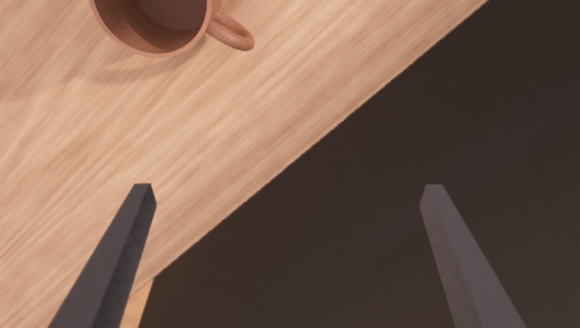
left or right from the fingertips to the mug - Left.
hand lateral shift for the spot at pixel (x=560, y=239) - Right: 217mm.
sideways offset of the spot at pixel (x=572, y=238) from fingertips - Right: 222mm.
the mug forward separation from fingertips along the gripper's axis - 282mm.
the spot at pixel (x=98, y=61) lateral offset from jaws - Left: 173mm.
